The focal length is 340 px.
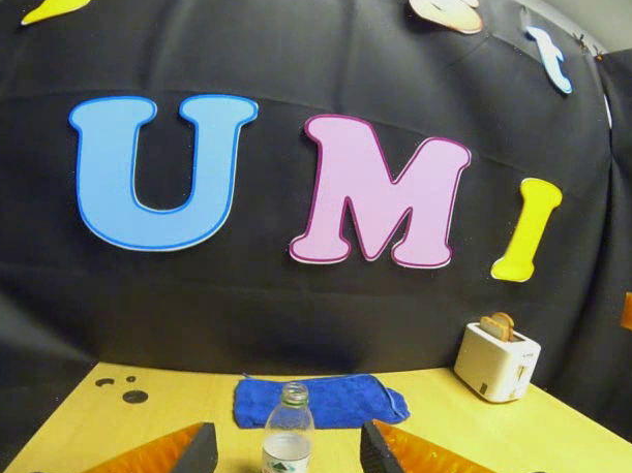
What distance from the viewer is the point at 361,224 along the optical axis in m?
0.617

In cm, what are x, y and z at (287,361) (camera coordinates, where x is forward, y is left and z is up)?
(66.5, 5.9, -30.2)

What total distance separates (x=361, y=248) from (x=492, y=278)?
376mm

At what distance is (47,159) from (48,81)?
192 millimetres

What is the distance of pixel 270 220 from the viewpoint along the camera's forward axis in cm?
57.9

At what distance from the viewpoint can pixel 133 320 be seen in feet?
1.851

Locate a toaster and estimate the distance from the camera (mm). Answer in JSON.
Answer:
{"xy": [497, 363], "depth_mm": 628}

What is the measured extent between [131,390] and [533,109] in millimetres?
1207

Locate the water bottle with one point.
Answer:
(286, 453)

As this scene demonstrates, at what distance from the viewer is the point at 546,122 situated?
680 mm

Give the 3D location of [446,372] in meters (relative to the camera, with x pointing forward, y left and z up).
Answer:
(0.772, -0.354, -0.394)

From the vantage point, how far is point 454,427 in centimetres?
52.6

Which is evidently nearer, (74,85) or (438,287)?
(74,85)

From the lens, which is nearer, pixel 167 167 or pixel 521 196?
pixel 167 167

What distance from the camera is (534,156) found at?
0.687 meters

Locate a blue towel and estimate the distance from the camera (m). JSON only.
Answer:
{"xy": [320, 401], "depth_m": 0.593}

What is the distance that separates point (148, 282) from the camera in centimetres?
55.3

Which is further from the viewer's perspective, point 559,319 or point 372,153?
point 559,319

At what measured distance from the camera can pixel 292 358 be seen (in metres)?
0.665

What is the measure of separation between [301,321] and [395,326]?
217 millimetres
